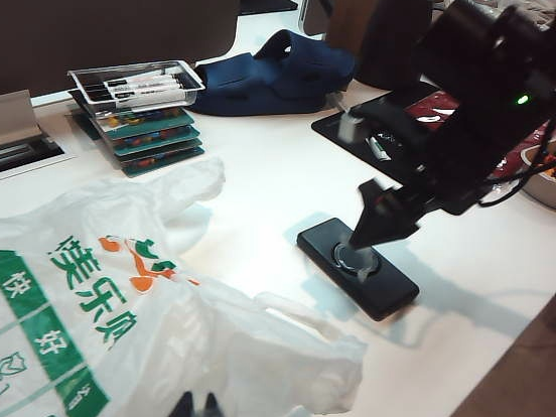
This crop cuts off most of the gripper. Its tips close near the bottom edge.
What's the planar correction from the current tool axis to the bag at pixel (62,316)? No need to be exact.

left by 11 centimetres, down by 11 centimetres

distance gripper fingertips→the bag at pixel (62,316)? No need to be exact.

~23 centimetres

